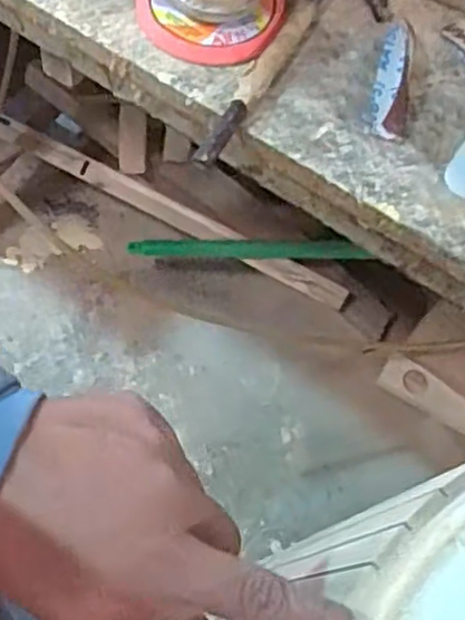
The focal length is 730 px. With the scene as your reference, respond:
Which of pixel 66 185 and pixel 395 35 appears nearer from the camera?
pixel 395 35

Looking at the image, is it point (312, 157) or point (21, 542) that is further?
point (312, 157)

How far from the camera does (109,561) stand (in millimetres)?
252

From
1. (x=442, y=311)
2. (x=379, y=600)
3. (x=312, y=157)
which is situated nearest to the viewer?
(x=379, y=600)

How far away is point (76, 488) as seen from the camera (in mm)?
257

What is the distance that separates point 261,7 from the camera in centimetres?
56.1

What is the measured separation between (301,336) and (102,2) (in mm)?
894

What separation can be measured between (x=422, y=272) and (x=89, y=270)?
37.38 inches

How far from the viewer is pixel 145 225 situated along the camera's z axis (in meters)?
1.426

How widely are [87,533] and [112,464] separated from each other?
2.5 cm

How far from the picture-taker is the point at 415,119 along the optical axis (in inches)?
21.74

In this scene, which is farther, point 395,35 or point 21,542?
point 395,35

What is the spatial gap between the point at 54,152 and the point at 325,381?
64.3cm

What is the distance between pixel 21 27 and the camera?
1.965 ft

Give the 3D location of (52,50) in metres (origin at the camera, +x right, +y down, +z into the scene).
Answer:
(-0.155, -0.225, 0.611)

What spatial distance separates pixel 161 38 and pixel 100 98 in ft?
2.561

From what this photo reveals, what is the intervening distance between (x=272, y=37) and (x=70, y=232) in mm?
936

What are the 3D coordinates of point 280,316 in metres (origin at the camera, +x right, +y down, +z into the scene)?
(0.087, 0.010, 1.396)

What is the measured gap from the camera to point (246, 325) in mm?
1402

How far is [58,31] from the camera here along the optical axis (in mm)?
566

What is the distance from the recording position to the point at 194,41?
1.803 ft

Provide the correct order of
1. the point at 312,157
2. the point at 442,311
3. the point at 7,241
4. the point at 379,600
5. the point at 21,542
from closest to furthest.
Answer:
1. the point at 21,542
2. the point at 379,600
3. the point at 312,157
4. the point at 442,311
5. the point at 7,241

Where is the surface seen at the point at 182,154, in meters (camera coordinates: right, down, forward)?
(-0.094, -0.288, 1.337)
